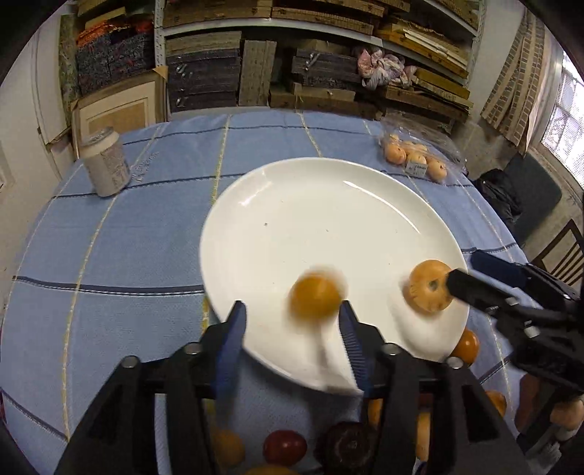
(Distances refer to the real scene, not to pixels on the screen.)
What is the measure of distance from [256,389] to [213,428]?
4.5cm

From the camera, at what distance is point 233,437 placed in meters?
0.103

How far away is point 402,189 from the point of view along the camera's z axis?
253 mm

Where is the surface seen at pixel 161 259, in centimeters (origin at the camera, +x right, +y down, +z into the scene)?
(-12.8, 1.0, 19.1)

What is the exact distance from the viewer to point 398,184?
254mm

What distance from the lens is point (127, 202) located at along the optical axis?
0.233m

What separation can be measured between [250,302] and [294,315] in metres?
0.035

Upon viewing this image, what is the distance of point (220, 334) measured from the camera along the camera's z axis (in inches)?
3.40

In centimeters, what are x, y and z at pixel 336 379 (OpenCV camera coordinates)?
(2.7, 8.1, 12.1)

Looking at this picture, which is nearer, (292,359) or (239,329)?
(239,329)

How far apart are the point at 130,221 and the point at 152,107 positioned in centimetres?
100.4

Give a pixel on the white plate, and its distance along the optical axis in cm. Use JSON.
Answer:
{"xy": [329, 205], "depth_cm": 25.3}

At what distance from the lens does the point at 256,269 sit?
0.190 metres

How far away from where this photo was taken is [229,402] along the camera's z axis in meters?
0.127

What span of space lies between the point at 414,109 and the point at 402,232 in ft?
4.185

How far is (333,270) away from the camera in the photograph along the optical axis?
0.201 m

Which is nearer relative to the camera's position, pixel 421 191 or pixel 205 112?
pixel 421 191

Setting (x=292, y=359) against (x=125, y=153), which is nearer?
(x=292, y=359)
